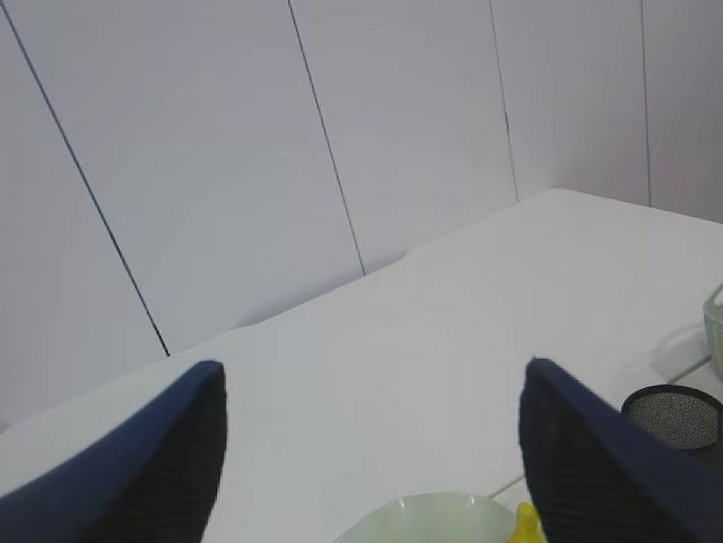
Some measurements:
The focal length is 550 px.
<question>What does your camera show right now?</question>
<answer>A mostly bare white surface in front of pale panels, with my dark gripper fingers at the bottom, part of a pale green dish holding something yellow between them, and a black mesh container and a greenish object at the right.</answer>
<question>How far into the scene is the spot at pixel <386, 135>, counting from the camera? Round it.</question>
<answer>105 cm</answer>
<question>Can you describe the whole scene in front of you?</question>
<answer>I'm looking over a white tabletop with pale grey-white panels standing behind it, separated by thin dark seams. Two dark, blurry gripper fingers reach in from the bottom, with a pale green rounded dish and a yellow item partly visible between them. On the right are a black mesh container and part of a pale green object cut off by the edge of the view.</answer>
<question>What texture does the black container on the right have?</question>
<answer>It has a fine mesh texture.</answer>
